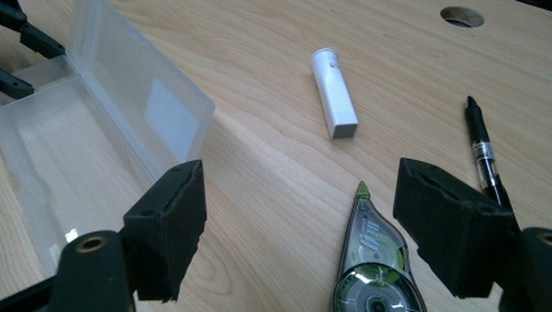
I want to know how far the correction tape at (372, 267) is from the camera.
15.9 cm
Using depth, how far is the surface at (206, 287) from the correction tape at (372, 267)?
9.7 cm
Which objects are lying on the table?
An open plastic case, a white tube, a correction tape dispenser and a black pen.
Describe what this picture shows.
A robot gripper's two black fingers hover over a light wooden table holding an open clear plastic case, a small white tube, a correction tape dispenser and a black pen.
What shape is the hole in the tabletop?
The hole is round.
